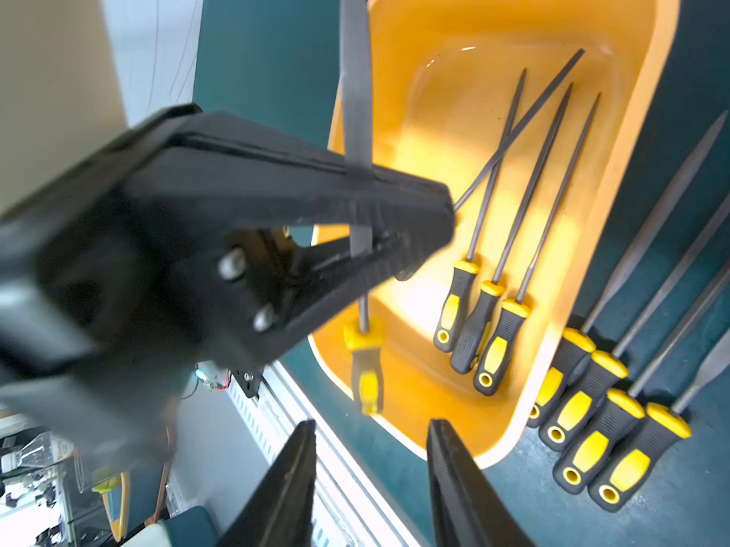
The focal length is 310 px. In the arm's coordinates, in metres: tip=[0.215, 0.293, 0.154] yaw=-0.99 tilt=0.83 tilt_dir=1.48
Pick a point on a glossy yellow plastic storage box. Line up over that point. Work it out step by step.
Glossy yellow plastic storage box: at (454, 50)
Going straight down, the gripper lands at: (495, 358)
Error right in the image ≈ -0.028 m
Error up in the image ≈ 0.201 m
Image right, in the arm's axes = (cos(yaw), sin(yaw)) = (cos(-0.99), sin(-0.99)) = (0.549, -0.836)
Image up, in the arm's axes = (-sin(yaw), cos(yaw)) = (0.836, 0.549)
Move = error right × image right + error up × image up = -0.028 × (0.549, -0.836) + 0.201 × (0.836, 0.549) = (0.153, 0.134) m
Target = tip + move = (0.215, 0.293) + (0.153, 0.134) = (0.368, 0.427) m
Distance to move = √(0.153² + 0.134²) = 0.203 m
Lined up before the move (within 0.02 m)? 0.203 ≥ 0.02, so no
